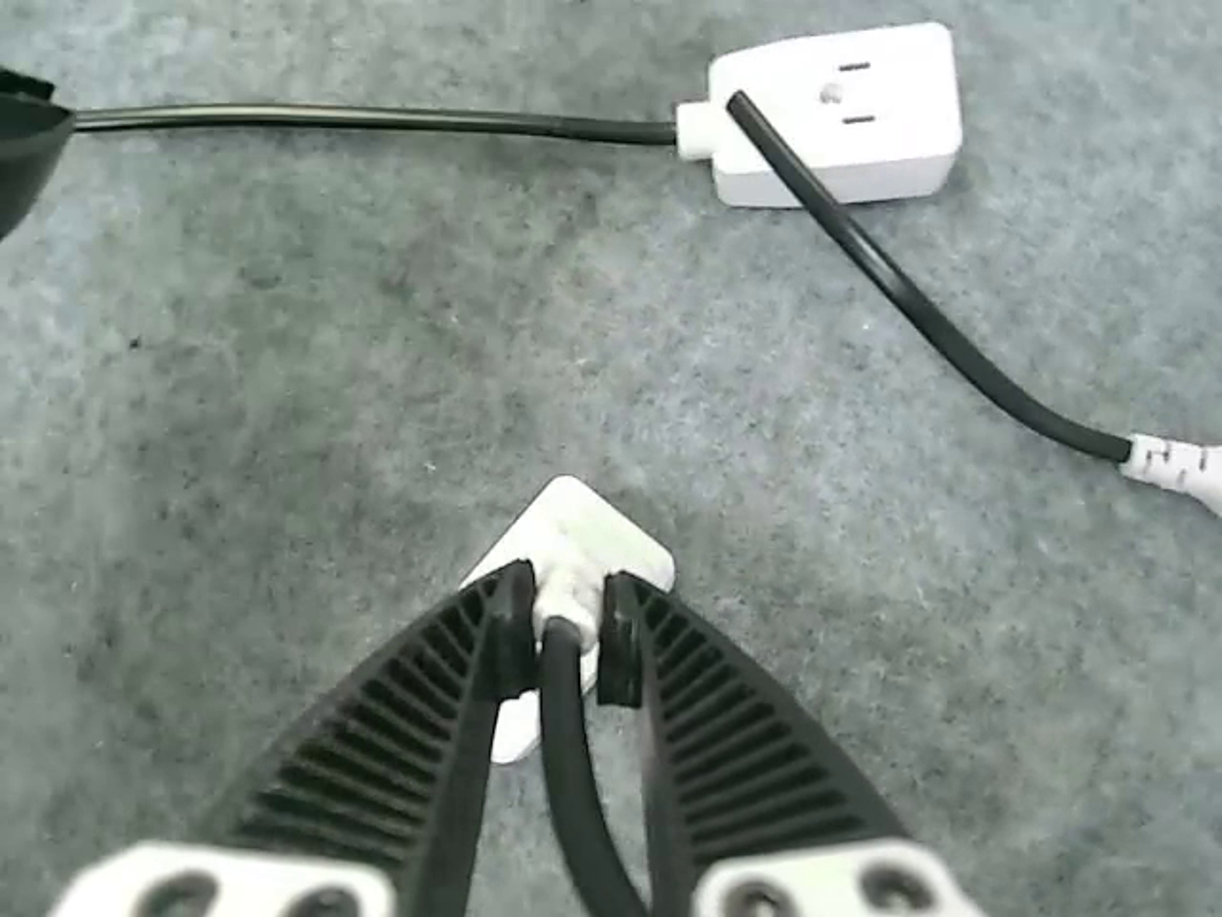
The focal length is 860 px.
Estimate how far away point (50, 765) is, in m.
0.167
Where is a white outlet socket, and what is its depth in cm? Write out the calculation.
Location: (841, 111)
Edges: (680, 136), (959, 105)
Size in pixels = sqrt((959 - 680)^2 + (136 - 105)^2) = 281 px
Actual size ≈ 5.6 cm
Depth = focal length * actual size / size in pixels = 860 * 5.6 / 281 = 17.1 cm
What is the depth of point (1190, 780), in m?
0.179
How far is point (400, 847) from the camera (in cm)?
8.0
